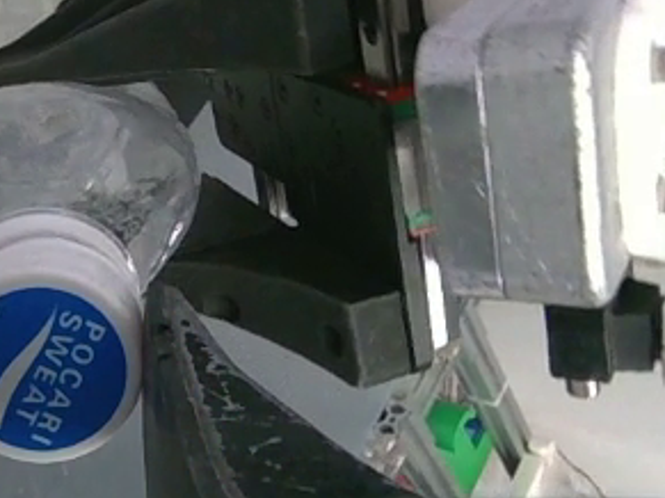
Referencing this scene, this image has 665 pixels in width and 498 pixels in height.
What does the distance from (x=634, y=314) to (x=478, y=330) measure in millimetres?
846

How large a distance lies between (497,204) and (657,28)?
0.109 ft

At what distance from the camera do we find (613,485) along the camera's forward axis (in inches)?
50.11

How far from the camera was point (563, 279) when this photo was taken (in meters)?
0.150

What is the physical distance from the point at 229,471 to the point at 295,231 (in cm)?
16.0

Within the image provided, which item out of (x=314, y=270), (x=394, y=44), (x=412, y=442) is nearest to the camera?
(x=394, y=44)

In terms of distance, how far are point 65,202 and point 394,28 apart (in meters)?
0.072

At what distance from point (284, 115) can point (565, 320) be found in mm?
94

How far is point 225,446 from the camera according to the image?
8.6cm

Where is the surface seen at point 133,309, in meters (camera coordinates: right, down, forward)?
(-0.025, 0.008, 0.125)

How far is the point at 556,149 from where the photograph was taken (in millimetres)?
142

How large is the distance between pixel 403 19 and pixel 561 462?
1.035 m

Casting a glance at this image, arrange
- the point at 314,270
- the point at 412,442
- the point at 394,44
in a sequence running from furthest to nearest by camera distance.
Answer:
the point at 412,442, the point at 314,270, the point at 394,44

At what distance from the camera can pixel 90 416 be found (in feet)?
0.403

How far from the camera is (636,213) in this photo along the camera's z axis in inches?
6.16

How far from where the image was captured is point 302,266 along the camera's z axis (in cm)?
22.4

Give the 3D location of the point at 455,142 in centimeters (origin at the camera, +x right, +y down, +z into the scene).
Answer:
(1.7, -1.5, 14.7)

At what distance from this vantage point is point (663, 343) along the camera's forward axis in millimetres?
162

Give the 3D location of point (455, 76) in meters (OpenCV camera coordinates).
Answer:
(0.016, -0.024, 0.143)

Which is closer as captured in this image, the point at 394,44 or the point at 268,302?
the point at 394,44

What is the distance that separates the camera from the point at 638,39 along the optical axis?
0.147 metres
